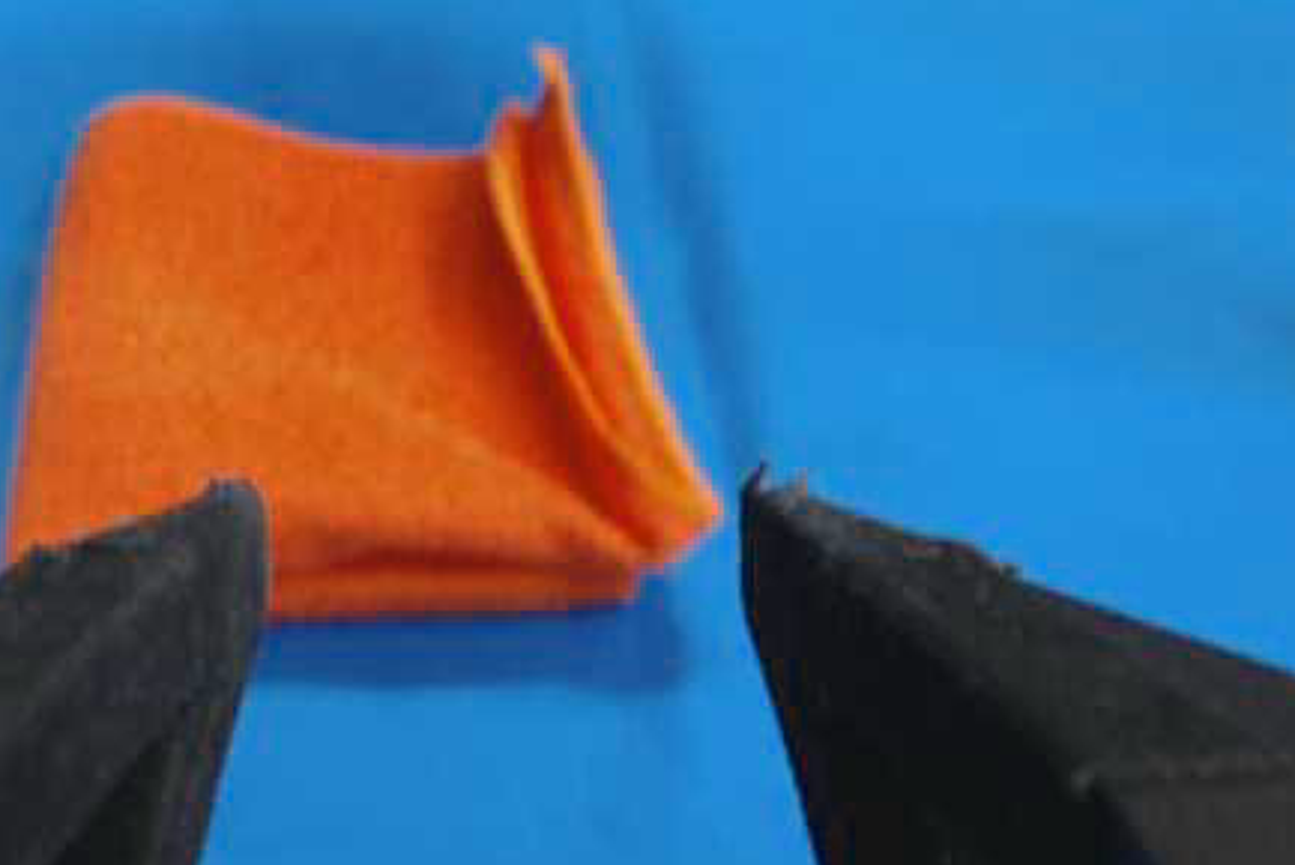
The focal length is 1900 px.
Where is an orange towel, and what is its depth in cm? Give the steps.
Location: (327, 363)
Endpoints: (27, 394), (635, 319)
Size in the image = sqrt((635 - 27)**2 + (394 - 319)**2) = 613 px
Actual size ~ 13.6 cm
Distance = focal length * actual size / size in the image = 1900 * 13.6 / 613 = 42.2 cm
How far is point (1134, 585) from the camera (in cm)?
42.2
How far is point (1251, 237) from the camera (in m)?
0.501
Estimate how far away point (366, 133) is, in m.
0.514
